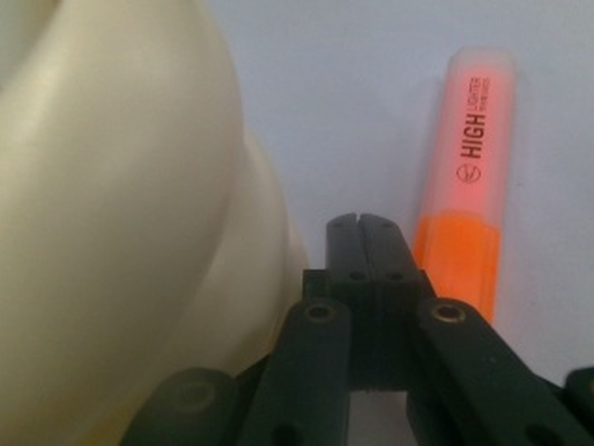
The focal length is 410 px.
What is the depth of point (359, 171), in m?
0.148
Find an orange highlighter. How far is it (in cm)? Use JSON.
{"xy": [457, 235], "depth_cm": 11.5}
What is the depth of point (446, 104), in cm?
14.6
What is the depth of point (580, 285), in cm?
11.6
